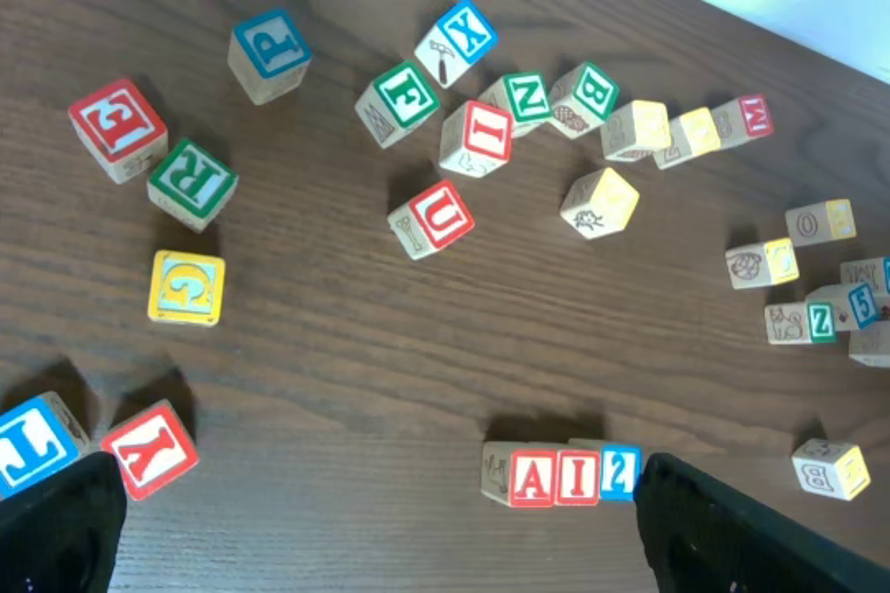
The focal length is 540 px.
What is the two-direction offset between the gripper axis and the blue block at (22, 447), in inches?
5.5 inches left and 2.9 inches down

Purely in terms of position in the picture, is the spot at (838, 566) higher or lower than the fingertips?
Lower

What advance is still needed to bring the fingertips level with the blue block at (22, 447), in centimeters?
About 9.0 centimeters

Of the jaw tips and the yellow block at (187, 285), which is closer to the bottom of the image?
The jaw tips

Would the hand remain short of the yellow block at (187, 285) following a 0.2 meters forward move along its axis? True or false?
False

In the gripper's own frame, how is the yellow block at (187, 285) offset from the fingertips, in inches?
3.3 inches left, 1.1 inches down and 5.6 inches forward

